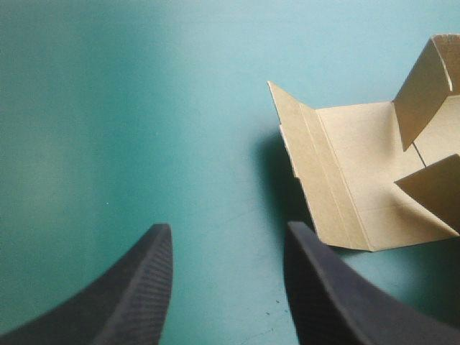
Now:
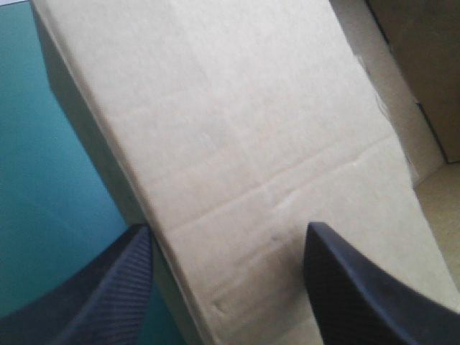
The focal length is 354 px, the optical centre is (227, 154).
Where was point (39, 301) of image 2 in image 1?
on the gripper
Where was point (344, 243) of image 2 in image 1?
on the gripper
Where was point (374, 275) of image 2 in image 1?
on the gripper
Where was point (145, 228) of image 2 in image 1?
on the gripper
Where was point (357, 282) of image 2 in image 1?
on the gripper
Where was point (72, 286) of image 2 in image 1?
on the gripper
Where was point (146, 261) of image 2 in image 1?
on the gripper
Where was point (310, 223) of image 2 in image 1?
on the gripper
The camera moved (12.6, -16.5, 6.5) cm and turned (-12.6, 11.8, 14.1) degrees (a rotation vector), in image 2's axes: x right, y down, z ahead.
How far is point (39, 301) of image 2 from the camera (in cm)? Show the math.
Same point in image 1: it moves with the camera, so can't triangulate
Estimated depth: about 7.4 cm
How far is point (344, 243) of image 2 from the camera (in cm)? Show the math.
Same point in image 1: it moves with the camera, so can't triangulate
Estimated depth: about 10.0 cm
